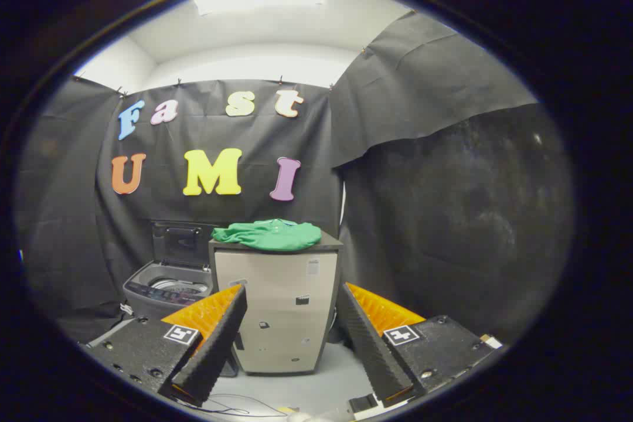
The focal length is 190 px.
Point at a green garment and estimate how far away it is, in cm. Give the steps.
Pixel: (272, 235)
Edge pixels: (212, 234), (320, 234)
Size in the image = 320 - 212 = 108 px
Physical size: about 31.3 cm
Depth = focal length * physical size / size in the image = 190 * 31.3 / 108 = 55.1 cm
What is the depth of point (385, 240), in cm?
77.1
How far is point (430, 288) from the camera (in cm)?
48.5
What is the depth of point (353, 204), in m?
1.047
